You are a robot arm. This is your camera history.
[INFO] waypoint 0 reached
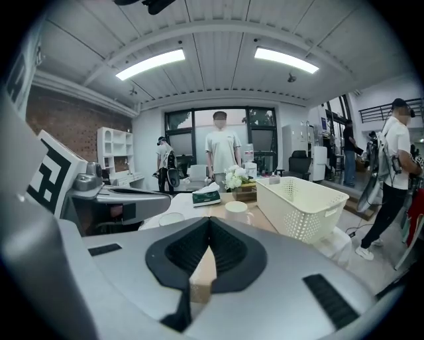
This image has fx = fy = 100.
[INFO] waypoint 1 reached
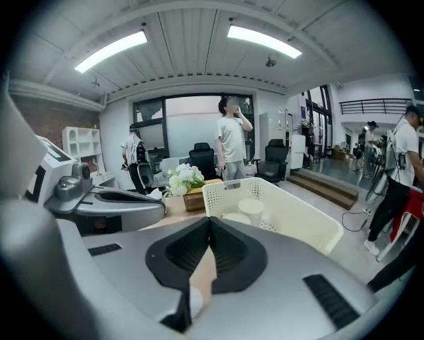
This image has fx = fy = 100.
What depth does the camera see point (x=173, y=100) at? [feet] 7.9 feet.
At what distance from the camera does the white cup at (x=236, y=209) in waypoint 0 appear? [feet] 1.1 feet.
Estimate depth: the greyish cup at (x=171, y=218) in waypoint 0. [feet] 0.9 feet.
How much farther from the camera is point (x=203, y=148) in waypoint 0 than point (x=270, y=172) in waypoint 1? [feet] 4.3 feet.
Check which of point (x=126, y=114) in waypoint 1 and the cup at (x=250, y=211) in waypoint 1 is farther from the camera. Point (x=126, y=114) in waypoint 1.
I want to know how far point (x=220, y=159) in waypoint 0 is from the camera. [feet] 4.8 feet.
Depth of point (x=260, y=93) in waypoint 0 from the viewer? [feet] 7.6 feet.
